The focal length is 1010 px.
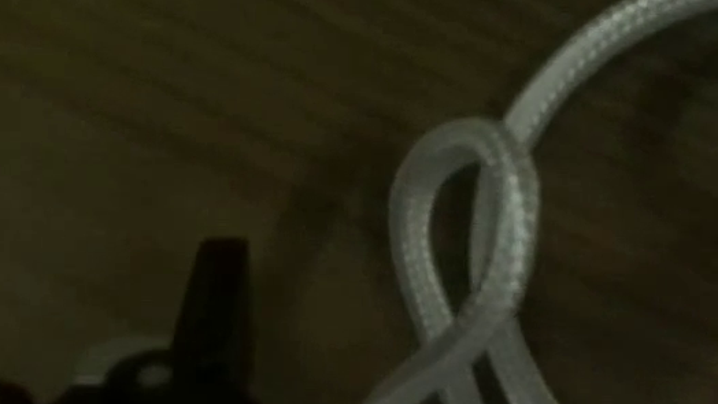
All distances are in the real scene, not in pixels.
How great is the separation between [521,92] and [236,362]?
6.1 centimetres

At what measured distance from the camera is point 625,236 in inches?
6.69

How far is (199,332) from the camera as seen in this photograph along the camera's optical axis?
0.128 m

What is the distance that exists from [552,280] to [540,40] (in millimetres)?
41

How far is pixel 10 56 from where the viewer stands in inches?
6.24

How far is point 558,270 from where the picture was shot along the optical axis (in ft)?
0.562

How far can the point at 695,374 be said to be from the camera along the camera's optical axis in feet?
0.582

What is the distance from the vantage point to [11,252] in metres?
0.168

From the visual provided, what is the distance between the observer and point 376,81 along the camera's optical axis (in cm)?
16.1

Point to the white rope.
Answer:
[504, 226]

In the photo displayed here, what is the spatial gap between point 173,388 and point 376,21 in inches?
2.79

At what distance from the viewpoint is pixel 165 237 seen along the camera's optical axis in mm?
168

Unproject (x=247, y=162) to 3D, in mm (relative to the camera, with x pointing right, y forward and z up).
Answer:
(-18, 164, 7)

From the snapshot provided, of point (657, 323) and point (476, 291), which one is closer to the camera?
point (476, 291)

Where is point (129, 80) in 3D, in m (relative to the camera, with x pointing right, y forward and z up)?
(-0.037, 0.160, 0.020)

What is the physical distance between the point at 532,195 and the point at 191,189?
5.6 centimetres
